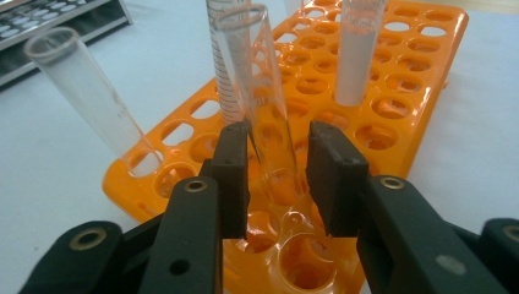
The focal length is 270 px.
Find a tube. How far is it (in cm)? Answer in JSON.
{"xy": [56, 50], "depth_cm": 7.7}
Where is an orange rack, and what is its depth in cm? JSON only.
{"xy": [289, 260], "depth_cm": 9.7}
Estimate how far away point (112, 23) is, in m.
0.358
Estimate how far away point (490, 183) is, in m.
0.155
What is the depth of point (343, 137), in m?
0.087
